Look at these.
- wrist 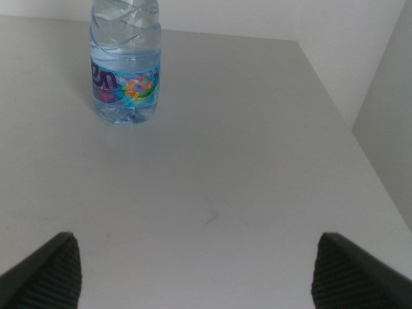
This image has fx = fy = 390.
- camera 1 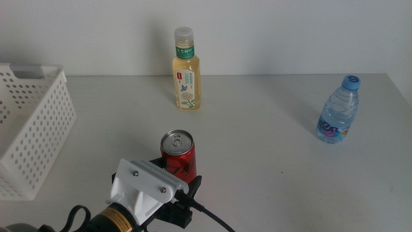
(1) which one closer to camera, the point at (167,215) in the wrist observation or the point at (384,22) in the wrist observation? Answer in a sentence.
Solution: Between the point at (167,215) in the wrist observation and the point at (384,22) in the wrist observation, the one more in the foreground is the point at (167,215) in the wrist observation.
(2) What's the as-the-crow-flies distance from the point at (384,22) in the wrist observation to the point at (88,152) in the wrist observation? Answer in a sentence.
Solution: The straight-line distance between the point at (384,22) in the wrist observation and the point at (88,152) in the wrist observation is 49.5 centimetres.
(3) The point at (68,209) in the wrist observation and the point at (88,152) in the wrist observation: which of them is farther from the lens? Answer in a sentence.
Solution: Between the point at (88,152) in the wrist observation and the point at (68,209) in the wrist observation, the one that lies farther from the camera is the point at (88,152) in the wrist observation.
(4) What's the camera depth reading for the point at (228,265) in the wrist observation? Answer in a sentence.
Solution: The camera sees the point at (228,265) in the wrist observation at a depth of 26.2 centimetres.
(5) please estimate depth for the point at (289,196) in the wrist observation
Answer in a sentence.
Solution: The camera is separated from the point at (289,196) in the wrist observation by 32.9 centimetres.
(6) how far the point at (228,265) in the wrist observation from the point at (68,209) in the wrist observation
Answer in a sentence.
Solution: The 3D distance between the point at (228,265) in the wrist observation and the point at (68,209) in the wrist observation comes to 12.3 centimetres.
